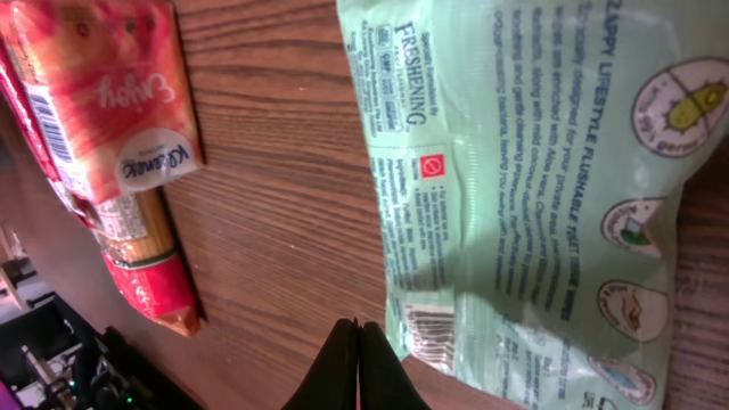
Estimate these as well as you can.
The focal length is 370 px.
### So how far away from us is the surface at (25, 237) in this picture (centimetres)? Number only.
64.6

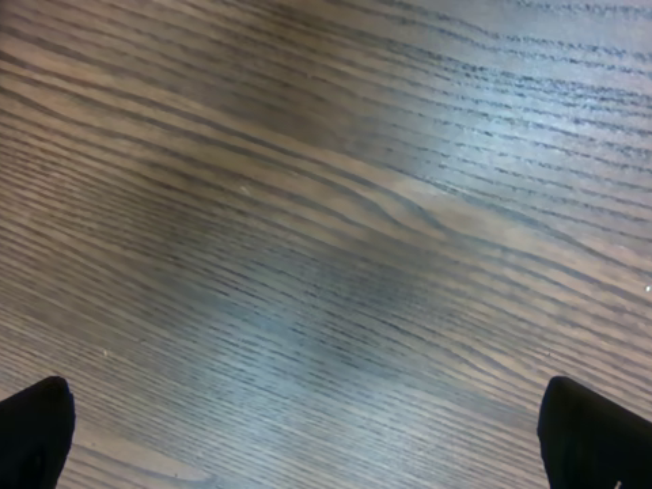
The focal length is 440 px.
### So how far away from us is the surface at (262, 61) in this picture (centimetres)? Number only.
15.3

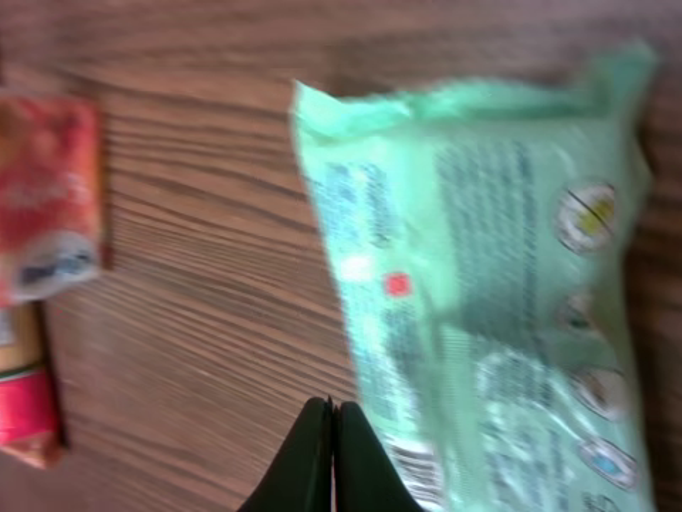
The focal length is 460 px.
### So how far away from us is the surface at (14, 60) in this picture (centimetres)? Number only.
19.2

